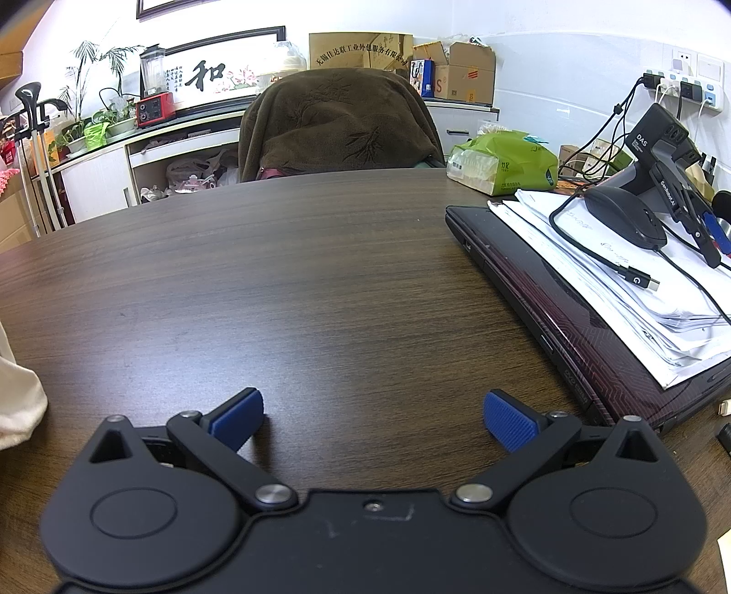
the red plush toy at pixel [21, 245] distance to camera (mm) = no red plush toy in view
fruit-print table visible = false
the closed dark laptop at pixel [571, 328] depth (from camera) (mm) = 165
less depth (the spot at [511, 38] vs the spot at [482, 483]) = spot at [482, 483]
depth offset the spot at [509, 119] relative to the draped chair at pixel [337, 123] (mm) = 394
